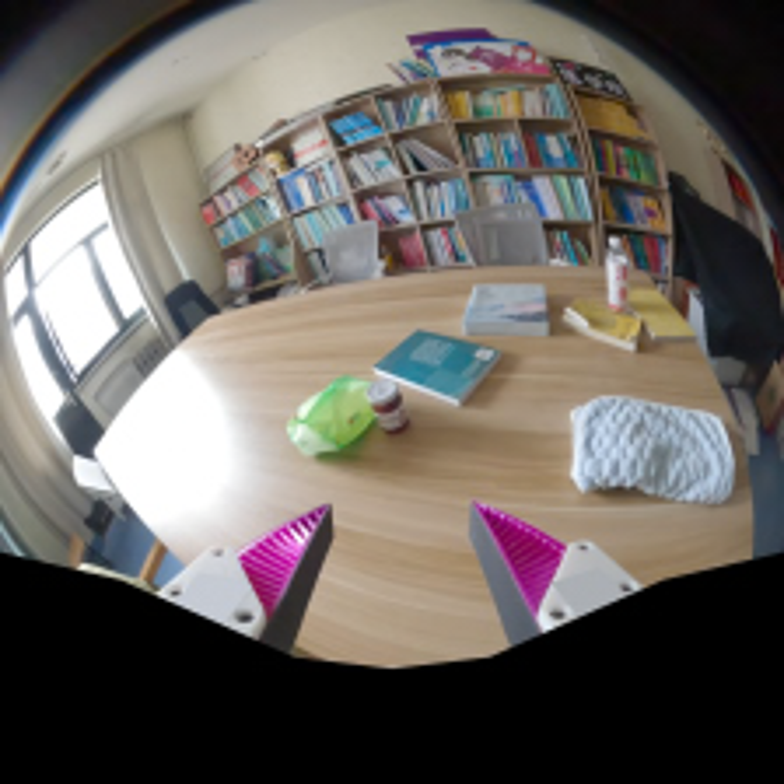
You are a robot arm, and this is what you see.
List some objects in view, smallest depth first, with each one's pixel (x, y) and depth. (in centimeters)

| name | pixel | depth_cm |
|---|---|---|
| small brown jar | [383, 397] | 51.1 |
| plastic bottle | [617, 267] | 54.8 |
| green plastic bag | [337, 414] | 55.4 |
| yellow book | [593, 320] | 61.0 |
| teal book | [449, 369] | 63.0 |
| gray book | [495, 309] | 71.4 |
| gray chair | [512, 232] | 128.6 |
| wooden bookshelf | [407, 243] | 198.7 |
| gray chair | [351, 250] | 201.9 |
| black chair | [187, 302] | 206.2 |
| wooden bookshelf | [278, 232] | 227.9 |

